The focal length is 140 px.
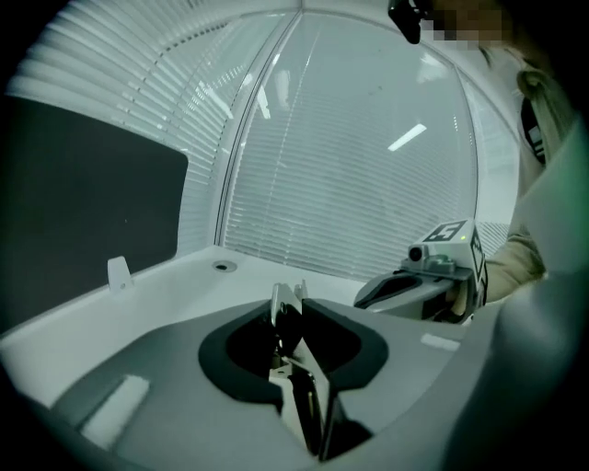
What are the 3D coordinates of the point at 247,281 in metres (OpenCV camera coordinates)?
(-0.113, 0.112, 0.310)

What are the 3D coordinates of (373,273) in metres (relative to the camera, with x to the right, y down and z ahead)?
(0.309, 0.157, 0.495)

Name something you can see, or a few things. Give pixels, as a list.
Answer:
- strip [284, 295]

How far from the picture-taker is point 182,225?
32.9 cm

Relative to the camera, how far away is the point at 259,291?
0.285 m

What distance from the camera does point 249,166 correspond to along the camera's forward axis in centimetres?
48.4

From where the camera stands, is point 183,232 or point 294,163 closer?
point 183,232

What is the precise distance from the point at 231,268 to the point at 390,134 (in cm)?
73.8

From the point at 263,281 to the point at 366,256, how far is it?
386 mm

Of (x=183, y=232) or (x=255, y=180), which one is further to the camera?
(x=255, y=180)

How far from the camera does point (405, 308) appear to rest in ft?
0.292

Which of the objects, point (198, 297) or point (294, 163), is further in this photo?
point (294, 163)

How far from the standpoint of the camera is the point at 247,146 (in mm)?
474

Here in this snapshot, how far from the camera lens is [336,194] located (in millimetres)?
471

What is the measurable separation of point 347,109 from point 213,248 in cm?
72.9

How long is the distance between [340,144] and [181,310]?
2.077 ft

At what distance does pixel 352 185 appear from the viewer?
462 millimetres

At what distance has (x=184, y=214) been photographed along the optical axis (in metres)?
0.332
